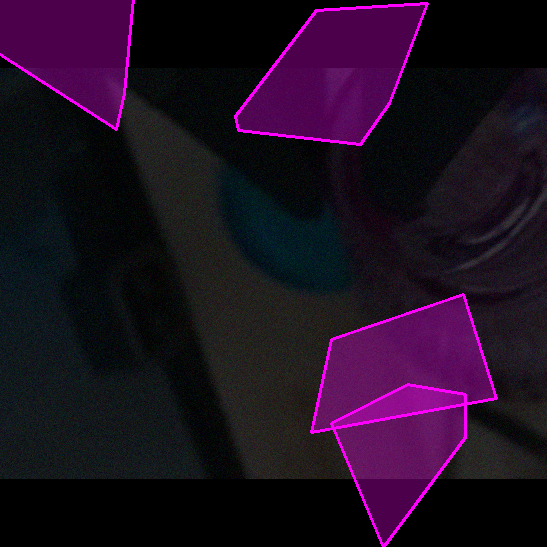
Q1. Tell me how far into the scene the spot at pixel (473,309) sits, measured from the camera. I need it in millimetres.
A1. 112 mm

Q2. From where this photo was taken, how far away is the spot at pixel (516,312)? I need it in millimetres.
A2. 112 mm

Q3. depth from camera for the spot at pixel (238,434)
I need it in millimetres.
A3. 443 mm

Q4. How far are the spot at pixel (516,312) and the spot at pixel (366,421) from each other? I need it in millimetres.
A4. 318 mm

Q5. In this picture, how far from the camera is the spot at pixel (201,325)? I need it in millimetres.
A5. 424 mm

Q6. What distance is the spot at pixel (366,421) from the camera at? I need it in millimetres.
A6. 423 mm

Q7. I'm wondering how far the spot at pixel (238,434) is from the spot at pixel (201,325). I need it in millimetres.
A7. 62 mm

